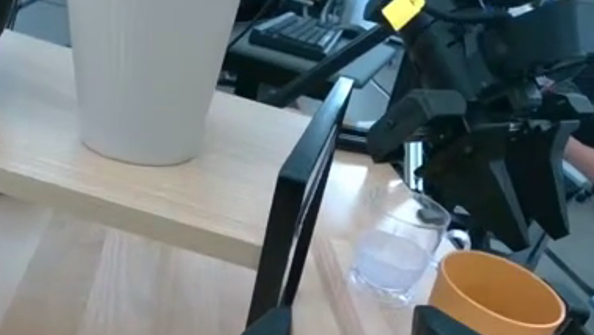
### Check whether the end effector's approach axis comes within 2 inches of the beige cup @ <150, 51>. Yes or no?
no

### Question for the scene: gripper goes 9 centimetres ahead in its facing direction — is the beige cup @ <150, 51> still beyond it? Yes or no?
yes

